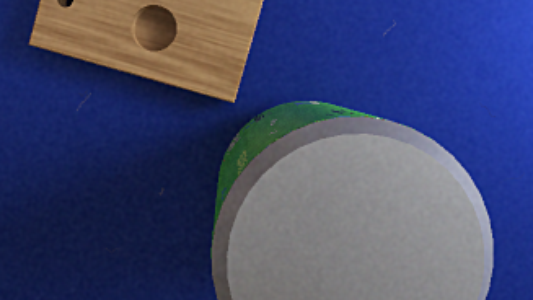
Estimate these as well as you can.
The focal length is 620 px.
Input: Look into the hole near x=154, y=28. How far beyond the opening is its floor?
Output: 0.9 cm
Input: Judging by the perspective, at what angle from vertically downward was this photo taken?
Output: 8 degrees
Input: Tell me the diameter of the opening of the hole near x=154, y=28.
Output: 1.8 cm
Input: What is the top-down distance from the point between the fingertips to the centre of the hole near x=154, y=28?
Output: 8.4 cm
